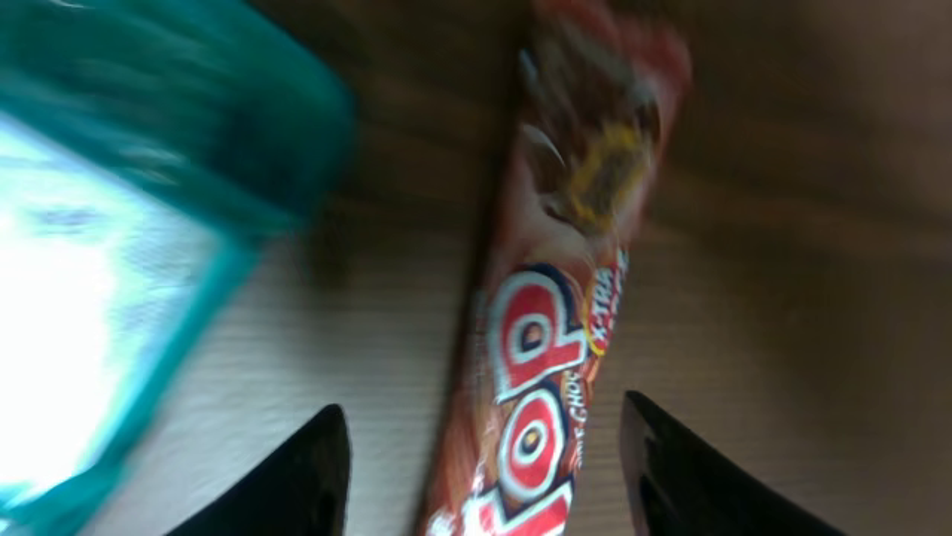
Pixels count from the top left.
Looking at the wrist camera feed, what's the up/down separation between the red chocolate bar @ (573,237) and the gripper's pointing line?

Up by 2.6 cm

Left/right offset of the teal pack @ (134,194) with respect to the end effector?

Left by 8.0 cm

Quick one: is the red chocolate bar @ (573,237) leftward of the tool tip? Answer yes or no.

No

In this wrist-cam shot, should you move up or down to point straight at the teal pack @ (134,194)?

Up

